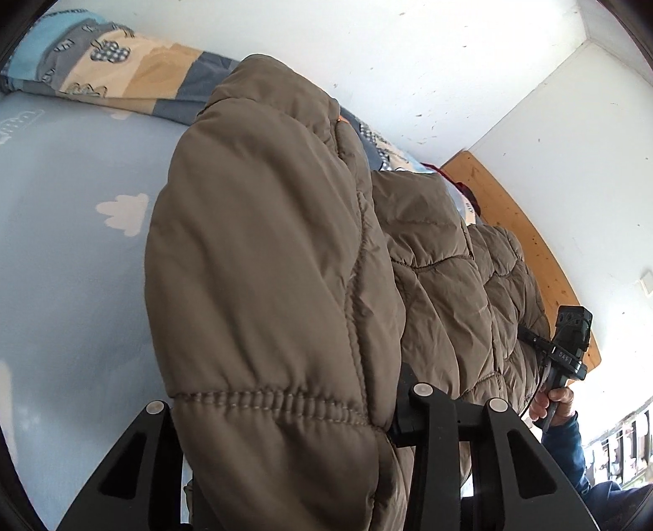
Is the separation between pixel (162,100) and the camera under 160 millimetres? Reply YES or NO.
NO

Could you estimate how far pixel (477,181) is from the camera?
Approximately 1128 millimetres

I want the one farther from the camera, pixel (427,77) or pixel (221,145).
Pixel (427,77)

